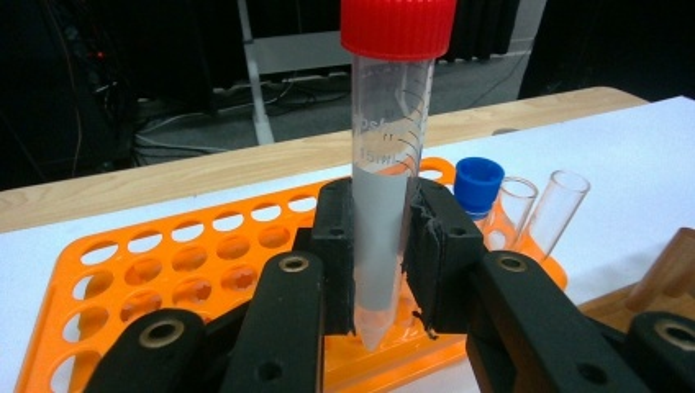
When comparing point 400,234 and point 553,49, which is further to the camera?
point 553,49

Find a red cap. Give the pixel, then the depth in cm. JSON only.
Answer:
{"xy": [399, 27], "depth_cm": 5.3}

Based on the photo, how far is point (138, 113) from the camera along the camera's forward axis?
177.9cm

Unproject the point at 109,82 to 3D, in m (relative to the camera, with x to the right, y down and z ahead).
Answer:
(-0.993, -0.478, 1.470)

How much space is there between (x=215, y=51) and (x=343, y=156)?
5.979ft

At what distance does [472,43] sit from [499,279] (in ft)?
8.374

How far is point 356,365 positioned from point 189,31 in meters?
1.491

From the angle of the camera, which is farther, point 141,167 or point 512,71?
point 512,71

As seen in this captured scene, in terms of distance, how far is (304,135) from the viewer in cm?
163.0

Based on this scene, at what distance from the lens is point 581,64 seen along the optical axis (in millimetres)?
1176

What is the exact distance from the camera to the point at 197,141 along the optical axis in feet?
5.266

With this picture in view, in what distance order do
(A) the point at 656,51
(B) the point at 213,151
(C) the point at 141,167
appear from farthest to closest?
1. (B) the point at 213,151
2. (A) the point at 656,51
3. (C) the point at 141,167

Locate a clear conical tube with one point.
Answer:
[382,203]

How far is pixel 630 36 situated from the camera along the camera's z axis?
3.299 ft

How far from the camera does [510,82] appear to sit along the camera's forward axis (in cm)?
207.9

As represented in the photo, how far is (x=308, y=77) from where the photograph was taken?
2.130 meters

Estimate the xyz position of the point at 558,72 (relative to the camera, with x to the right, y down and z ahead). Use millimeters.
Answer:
(753, -446, 1264)

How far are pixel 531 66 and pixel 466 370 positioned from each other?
1466mm

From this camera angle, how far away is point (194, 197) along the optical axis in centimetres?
30.4

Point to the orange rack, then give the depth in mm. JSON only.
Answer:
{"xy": [164, 271], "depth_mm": 179}
